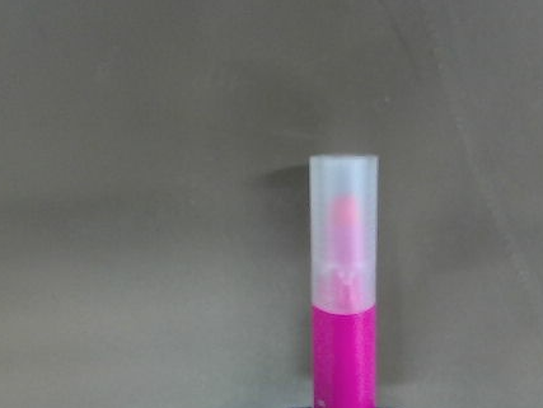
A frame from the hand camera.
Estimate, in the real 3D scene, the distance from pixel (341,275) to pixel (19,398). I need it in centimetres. 10.8 centimetres
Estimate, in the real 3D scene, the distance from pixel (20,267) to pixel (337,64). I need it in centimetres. 10.2 centimetres
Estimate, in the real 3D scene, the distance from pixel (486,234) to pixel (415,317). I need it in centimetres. 2.9 centimetres
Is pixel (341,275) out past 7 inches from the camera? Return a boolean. false
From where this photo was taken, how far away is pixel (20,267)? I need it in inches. 6.5 inches
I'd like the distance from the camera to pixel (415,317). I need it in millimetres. 157 millimetres
